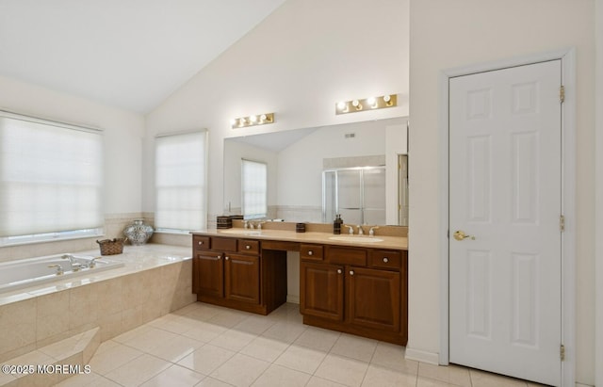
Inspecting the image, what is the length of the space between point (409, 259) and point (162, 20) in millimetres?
3565

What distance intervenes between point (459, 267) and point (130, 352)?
2691 millimetres

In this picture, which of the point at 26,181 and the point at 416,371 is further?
the point at 26,181

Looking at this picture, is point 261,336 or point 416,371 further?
point 261,336

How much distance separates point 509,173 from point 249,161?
2.77 metres

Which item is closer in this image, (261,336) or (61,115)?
(261,336)

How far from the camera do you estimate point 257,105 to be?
3689 millimetres

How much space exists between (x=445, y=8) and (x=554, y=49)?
0.78 meters

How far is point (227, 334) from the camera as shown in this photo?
263 cm

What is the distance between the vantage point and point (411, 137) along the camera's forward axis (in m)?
2.25

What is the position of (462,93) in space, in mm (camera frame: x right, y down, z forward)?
(1194, -742, 2115)

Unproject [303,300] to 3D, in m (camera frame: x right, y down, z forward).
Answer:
(0.02, 1.04, 2.75)

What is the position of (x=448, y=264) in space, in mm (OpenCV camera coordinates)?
(1112, 533, 2146)

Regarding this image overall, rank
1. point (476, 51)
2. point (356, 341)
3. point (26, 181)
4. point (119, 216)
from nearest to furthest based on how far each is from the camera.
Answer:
point (476, 51) < point (356, 341) < point (26, 181) < point (119, 216)

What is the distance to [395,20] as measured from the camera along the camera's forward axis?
9.36 ft

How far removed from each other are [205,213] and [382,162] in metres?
2.53

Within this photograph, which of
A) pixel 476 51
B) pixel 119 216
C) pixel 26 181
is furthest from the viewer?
pixel 119 216

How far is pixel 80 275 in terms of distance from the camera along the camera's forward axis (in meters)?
2.66

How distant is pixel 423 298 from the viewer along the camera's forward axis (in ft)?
7.22

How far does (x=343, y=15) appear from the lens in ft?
10.2

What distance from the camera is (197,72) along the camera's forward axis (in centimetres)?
414

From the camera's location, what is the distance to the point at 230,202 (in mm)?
3834

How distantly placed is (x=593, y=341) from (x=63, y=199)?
17.2 feet
